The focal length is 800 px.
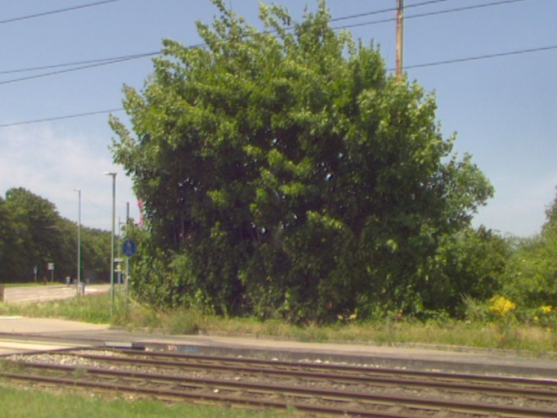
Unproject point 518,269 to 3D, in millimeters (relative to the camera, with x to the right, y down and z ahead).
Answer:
(6982, 1728, 24131)

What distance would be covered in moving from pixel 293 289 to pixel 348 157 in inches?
175

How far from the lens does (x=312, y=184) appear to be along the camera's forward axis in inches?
989

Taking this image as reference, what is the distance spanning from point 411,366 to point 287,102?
35.6 feet

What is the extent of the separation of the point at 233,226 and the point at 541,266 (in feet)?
32.5

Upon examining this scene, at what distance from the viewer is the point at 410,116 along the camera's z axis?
80.4 feet

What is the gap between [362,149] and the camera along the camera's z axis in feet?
78.3

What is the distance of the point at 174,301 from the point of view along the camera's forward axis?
2782 centimetres

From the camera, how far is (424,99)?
80.2ft

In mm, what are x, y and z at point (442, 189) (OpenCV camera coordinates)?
(4826, -532, 24572)

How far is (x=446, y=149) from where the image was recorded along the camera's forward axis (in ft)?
83.4

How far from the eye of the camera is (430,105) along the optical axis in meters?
24.5

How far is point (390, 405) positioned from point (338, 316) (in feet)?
47.0

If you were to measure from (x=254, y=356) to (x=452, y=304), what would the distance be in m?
8.89

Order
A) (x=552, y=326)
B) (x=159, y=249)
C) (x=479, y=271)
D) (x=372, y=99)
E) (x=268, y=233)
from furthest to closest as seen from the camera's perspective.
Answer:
(x=159, y=249) > (x=268, y=233) > (x=479, y=271) > (x=372, y=99) > (x=552, y=326)

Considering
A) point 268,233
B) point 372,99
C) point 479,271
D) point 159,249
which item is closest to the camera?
point 372,99

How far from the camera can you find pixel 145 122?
2753 cm

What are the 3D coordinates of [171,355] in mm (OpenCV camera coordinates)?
(-2474, 3237, 18142)

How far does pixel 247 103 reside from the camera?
25.4 m

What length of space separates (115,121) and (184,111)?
392cm

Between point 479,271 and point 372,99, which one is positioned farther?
point 479,271

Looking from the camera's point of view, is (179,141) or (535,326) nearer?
(535,326)
